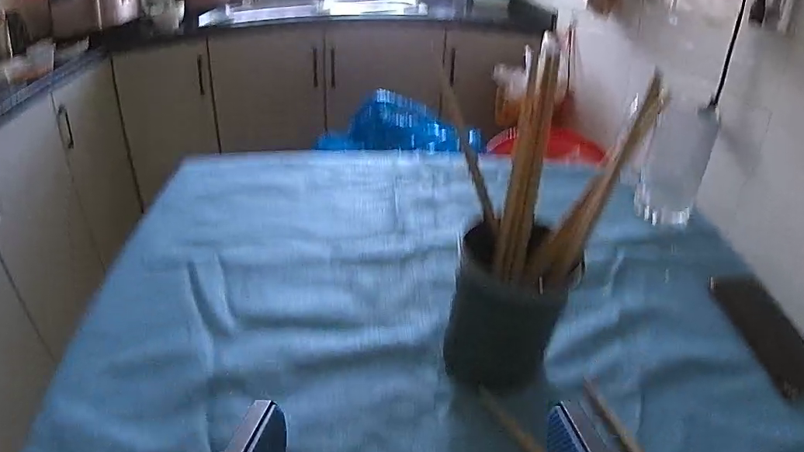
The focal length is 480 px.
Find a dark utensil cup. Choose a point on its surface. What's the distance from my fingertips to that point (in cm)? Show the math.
Where the fingertips would meet: pixel (416, 408), depth ~ 13.1 cm
Dark utensil cup: pixel (500, 325), depth ~ 29.2 cm
Forward = object depth - fingertip depth = 29.2 - 13.1 = 16.1 cm
Right of the fingertips ~ 5.2 cm
Down from the fingertips ~ -0.9 cm
Total distance = sqrt(forward**2 + right**2 + down**2) = sqrt(16.1**2 + 5.2**2 + (-0.9)**2) = 16.9 cm
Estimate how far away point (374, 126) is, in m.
0.960
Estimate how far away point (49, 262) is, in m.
0.988
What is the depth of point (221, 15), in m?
1.386
